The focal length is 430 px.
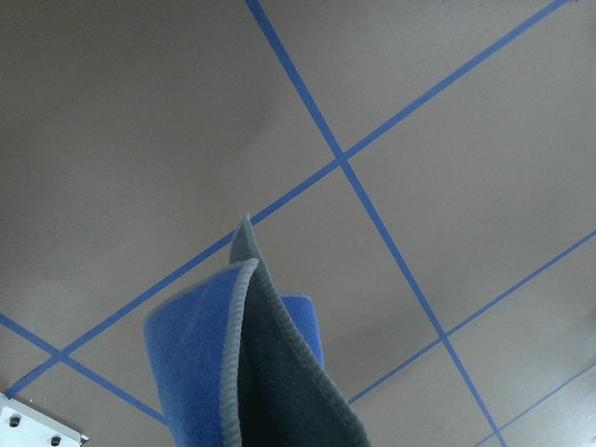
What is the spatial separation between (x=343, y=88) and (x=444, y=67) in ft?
0.403

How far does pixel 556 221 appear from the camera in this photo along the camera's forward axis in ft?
2.200

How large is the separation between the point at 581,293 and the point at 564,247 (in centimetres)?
14.8

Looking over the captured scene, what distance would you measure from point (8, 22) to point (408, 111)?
38.7 centimetres

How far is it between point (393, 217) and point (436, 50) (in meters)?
0.203

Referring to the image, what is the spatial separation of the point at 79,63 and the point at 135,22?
5.9 centimetres

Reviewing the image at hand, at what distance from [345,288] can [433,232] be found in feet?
0.469

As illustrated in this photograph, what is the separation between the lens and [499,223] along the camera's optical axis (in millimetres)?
632

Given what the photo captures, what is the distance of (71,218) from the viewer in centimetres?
42.8

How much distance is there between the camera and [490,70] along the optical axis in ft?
1.647

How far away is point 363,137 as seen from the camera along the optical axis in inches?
19.31

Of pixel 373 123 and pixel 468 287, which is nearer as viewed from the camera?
pixel 373 123

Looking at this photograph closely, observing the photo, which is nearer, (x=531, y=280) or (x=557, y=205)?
(x=557, y=205)

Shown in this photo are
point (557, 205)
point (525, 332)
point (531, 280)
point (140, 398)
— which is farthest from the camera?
point (525, 332)

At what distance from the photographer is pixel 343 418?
0.144 m

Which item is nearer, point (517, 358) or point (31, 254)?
point (31, 254)

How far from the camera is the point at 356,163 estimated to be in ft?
1.654

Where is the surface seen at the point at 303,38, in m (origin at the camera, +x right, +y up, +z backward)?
(0.004, 0.181, -0.418)

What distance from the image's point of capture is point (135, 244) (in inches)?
18.25

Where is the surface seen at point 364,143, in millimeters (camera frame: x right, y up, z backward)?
(76, 94, -496)

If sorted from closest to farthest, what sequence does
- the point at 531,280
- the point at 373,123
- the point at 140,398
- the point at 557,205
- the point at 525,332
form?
the point at 373,123
the point at 140,398
the point at 557,205
the point at 531,280
the point at 525,332

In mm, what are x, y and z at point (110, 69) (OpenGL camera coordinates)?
(-164, 137, -378)

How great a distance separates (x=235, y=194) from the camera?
47.3 cm
